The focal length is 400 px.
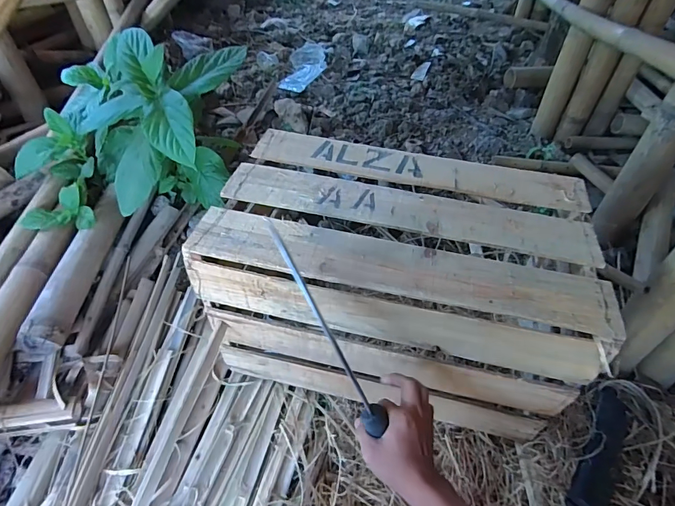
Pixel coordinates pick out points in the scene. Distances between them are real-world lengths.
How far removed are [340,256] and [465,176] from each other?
299 mm

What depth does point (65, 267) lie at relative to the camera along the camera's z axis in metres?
0.839

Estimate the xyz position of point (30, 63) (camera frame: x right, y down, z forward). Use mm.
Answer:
(-1044, -645, 1345)

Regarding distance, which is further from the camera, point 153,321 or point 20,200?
point 20,200

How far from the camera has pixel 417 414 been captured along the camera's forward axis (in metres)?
0.490

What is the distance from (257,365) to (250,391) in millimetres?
82

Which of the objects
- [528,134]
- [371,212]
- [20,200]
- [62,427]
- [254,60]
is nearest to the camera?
[371,212]

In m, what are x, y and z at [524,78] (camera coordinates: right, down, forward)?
(0.763, -0.712, 1.610)

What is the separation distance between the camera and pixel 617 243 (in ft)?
3.658

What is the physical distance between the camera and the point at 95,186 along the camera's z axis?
1.092 m

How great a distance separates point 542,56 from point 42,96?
1.936m

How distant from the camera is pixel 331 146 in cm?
74.3

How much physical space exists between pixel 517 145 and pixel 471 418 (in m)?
1.023

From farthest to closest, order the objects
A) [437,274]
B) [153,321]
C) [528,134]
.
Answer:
1. [528,134]
2. [153,321]
3. [437,274]

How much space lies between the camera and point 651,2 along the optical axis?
3.645 ft

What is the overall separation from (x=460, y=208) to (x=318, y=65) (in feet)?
4.350

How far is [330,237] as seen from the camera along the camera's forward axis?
1.910 ft

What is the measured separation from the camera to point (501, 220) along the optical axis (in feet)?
1.994

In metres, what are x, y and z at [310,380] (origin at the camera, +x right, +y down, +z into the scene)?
(-0.051, 0.245, 0.759)

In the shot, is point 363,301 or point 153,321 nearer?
point 363,301

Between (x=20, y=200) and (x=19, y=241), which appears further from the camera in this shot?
(x=20, y=200)

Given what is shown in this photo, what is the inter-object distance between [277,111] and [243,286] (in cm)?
102.7

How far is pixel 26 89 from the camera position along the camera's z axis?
4.226ft
